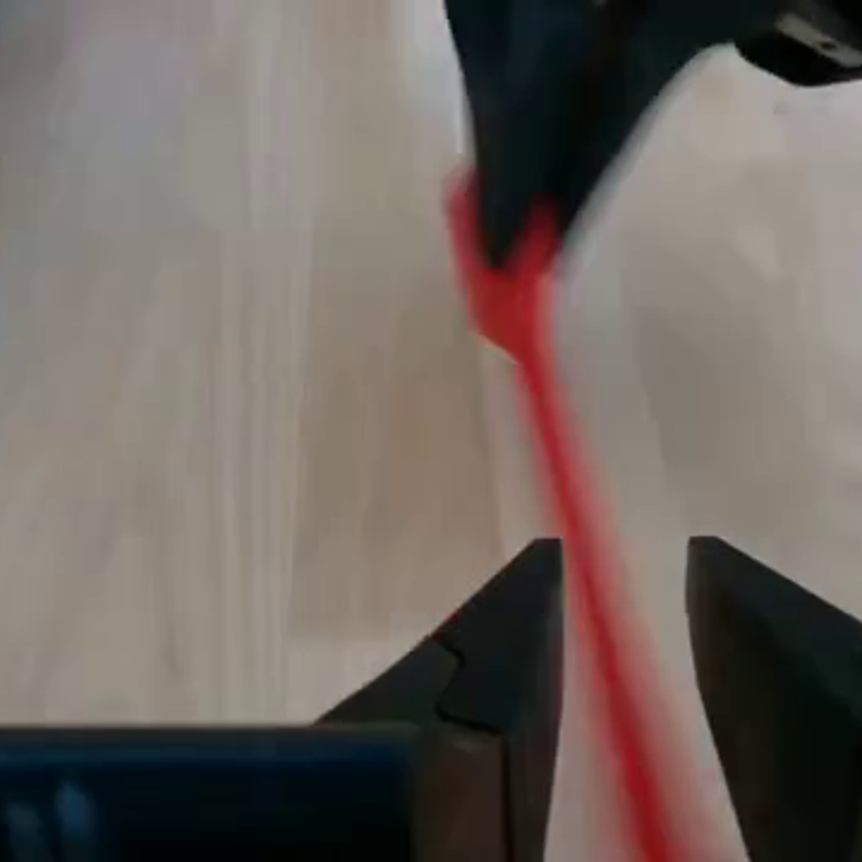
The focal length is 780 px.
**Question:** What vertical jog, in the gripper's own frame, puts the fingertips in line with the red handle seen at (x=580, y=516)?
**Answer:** The gripper should go 3 cm down.

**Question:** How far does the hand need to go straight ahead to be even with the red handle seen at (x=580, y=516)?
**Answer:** Around 7 cm to go.

